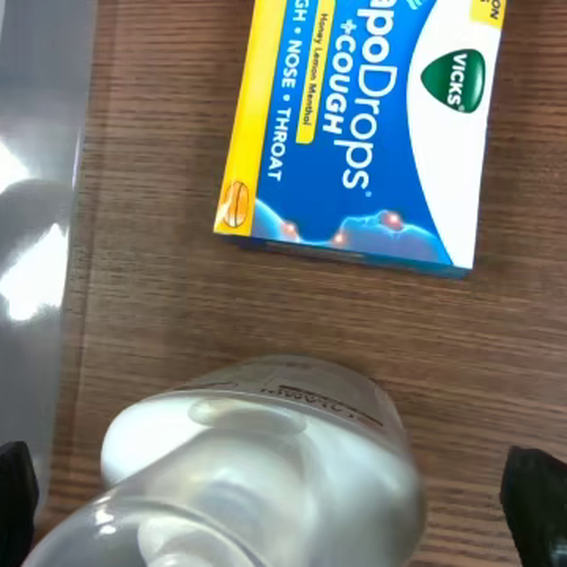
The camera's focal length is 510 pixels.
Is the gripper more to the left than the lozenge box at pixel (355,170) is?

yep

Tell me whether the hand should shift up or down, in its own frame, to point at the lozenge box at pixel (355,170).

up

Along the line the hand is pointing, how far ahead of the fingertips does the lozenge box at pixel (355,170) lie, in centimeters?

roughly 8.3 cm

